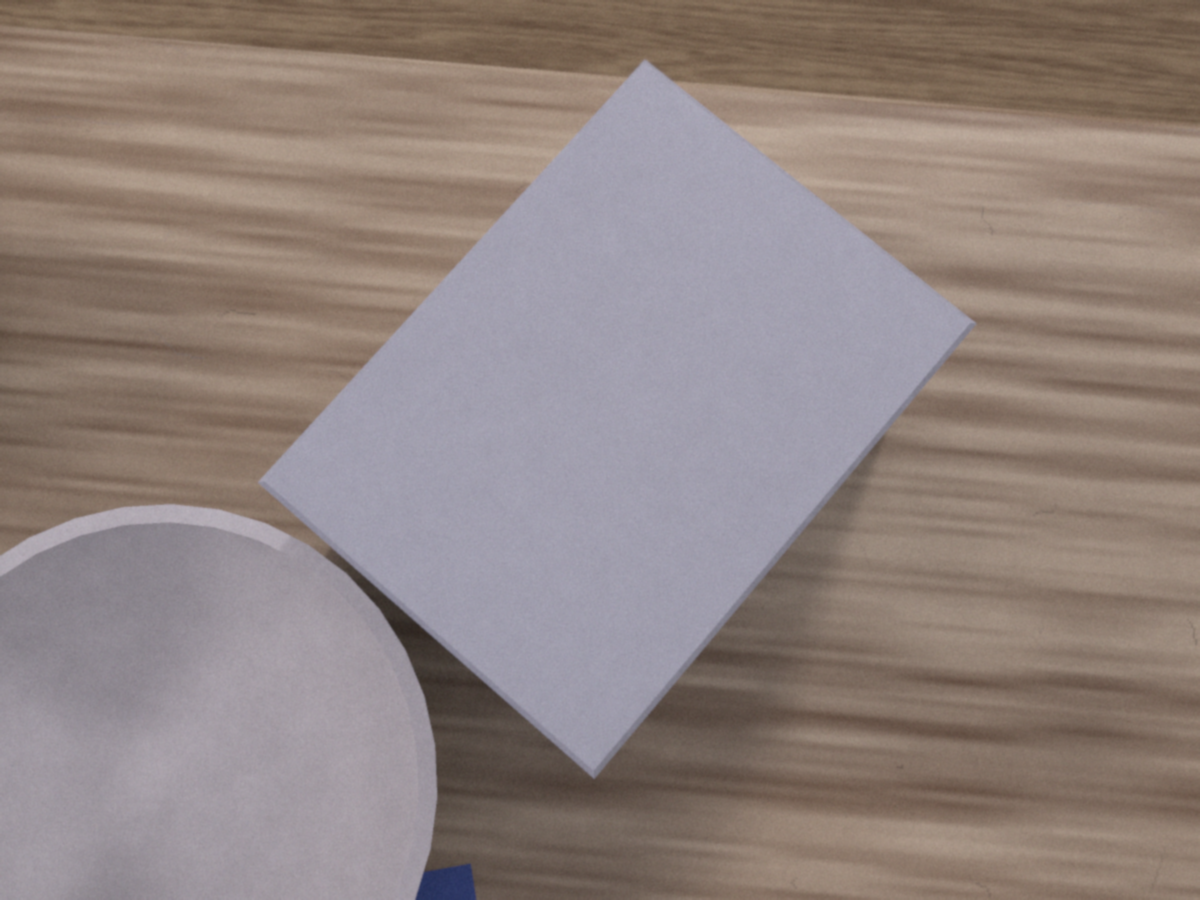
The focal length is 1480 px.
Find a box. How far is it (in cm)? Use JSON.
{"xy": [617, 414], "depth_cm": 21.4}
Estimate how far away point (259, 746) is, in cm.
26.5
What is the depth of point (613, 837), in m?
0.27
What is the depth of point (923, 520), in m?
0.28
